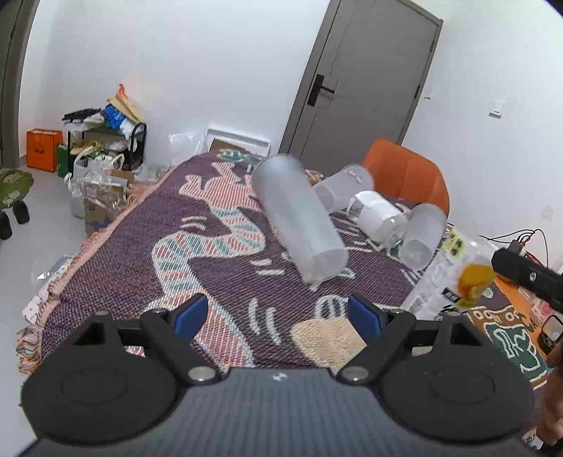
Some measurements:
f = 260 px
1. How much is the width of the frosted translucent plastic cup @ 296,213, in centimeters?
about 6.4 centimetres
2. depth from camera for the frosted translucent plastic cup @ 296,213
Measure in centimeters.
about 30.0 centimetres
